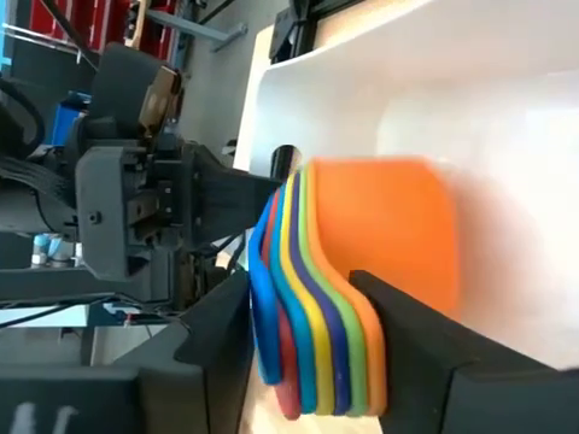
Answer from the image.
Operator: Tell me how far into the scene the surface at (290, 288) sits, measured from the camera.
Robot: 9.8 centimeters
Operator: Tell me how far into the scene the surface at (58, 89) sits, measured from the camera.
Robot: 370.9 centimeters
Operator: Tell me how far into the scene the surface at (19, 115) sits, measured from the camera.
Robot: 20.2 centimeters
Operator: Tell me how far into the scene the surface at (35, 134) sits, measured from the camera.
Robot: 21.2 centimeters
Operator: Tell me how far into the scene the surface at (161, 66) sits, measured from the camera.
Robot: 21.5 centimeters
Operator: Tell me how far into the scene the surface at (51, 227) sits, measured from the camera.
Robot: 21.9 centimeters
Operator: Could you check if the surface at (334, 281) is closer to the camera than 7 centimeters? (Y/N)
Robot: N
